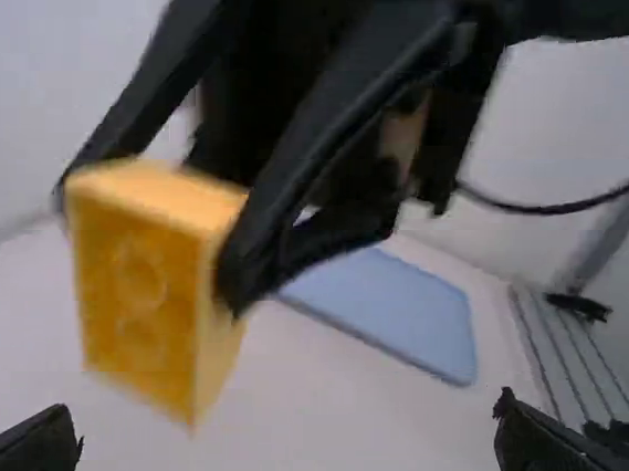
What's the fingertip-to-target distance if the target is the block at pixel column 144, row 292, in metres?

0.044 m

